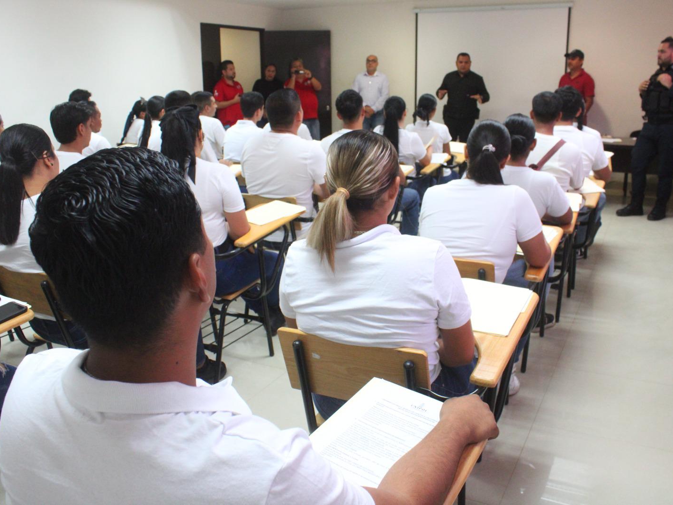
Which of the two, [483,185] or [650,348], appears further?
[650,348]

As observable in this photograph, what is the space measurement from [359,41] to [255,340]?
24.0ft

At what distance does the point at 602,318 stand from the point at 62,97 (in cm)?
587

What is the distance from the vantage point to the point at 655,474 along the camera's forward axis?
6.61 feet

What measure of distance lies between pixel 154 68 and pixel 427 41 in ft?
13.3

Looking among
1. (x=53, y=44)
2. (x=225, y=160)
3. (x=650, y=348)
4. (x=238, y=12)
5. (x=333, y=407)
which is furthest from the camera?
(x=238, y=12)

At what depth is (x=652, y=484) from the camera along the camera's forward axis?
77.4 inches

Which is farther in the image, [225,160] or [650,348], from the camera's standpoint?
[225,160]

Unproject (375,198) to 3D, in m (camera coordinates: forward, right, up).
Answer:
(1.60, 0.11, 0.16)

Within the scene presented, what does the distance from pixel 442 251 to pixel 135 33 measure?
684cm

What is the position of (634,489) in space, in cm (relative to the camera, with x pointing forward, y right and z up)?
(195, 104, -83)

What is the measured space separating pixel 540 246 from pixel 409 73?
7.26m

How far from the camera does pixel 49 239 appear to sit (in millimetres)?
617

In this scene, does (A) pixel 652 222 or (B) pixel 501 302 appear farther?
(A) pixel 652 222

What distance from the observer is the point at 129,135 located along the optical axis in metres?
5.56

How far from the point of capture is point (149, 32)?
726 cm

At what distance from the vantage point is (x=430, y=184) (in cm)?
512

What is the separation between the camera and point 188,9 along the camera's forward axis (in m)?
7.85

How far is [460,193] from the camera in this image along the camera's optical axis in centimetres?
231

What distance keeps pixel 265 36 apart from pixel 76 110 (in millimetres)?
6982

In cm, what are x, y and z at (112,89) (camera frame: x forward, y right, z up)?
(681, -270, 197)

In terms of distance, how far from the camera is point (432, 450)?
94 centimetres

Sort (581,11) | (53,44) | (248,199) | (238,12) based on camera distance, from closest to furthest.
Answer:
(248,199)
(53,44)
(581,11)
(238,12)
